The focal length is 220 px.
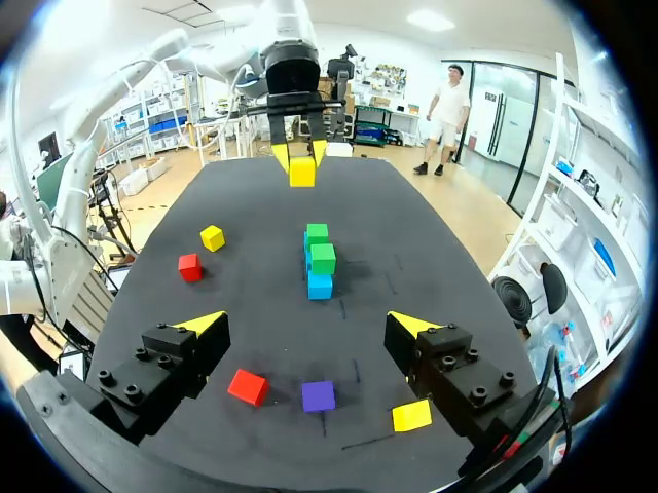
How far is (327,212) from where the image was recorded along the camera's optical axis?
46.8 centimetres

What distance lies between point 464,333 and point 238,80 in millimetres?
447

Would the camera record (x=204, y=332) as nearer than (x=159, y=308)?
Yes

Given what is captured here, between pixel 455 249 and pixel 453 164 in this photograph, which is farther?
pixel 453 164

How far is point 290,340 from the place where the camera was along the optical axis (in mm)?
242

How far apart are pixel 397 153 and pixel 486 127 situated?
1.94 meters

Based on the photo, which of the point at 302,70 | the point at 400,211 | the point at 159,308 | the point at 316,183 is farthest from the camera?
the point at 316,183

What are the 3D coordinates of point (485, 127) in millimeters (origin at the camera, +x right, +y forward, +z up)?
(3134, 2663, 2067)

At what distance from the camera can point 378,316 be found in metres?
0.27

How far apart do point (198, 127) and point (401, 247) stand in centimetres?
228.4

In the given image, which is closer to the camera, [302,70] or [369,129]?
[302,70]

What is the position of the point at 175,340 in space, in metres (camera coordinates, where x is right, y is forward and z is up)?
(-0.051, 0.061, -0.037)

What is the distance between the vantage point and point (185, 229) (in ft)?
1.32

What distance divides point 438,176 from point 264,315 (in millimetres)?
3417

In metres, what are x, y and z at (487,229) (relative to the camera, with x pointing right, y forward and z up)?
(1.897, 1.838, 0.113)

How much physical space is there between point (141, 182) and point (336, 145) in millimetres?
2696

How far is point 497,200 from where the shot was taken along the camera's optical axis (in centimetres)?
246.1

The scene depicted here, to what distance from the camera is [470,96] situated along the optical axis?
2682 mm

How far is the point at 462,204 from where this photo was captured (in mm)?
2207

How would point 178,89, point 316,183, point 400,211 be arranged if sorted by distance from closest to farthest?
point 400,211
point 316,183
point 178,89

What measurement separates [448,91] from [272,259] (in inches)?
110.39

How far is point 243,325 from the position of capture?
255 mm

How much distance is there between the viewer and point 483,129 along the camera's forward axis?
274.1 centimetres
